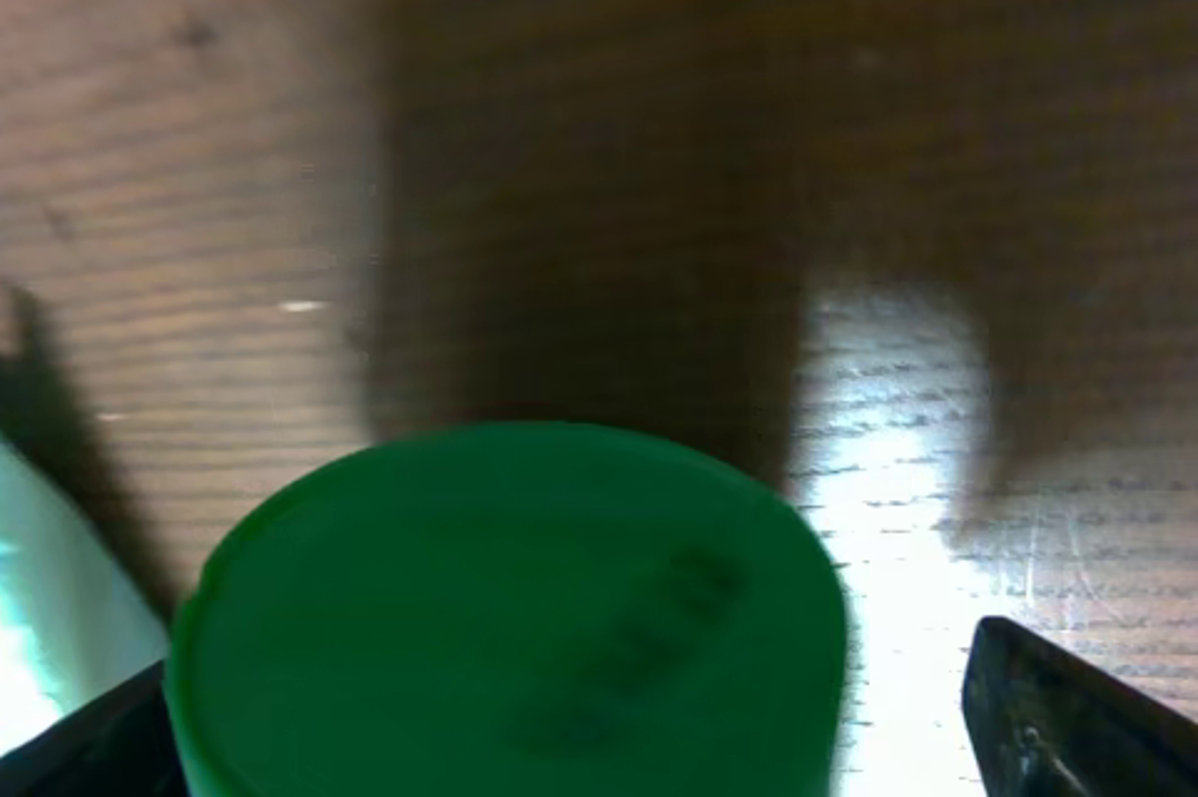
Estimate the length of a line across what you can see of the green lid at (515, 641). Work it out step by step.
Actual span: about 6.1 cm
Edge pixels: (175, 641), (848, 641)
Apparent span = 848 - 175 = 673 px
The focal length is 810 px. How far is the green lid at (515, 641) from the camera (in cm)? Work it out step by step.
Depth = focal length * actual span / apparent span = 810 * 6.1 / 673 = 7.3 cm
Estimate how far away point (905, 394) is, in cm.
9.8
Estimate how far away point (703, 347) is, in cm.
10.2
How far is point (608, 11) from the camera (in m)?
0.087
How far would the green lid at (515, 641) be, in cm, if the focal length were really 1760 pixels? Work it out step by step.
Depth = focal length * actual span / apparent span = 1760 * 6.1 / 673 = 16.0 cm
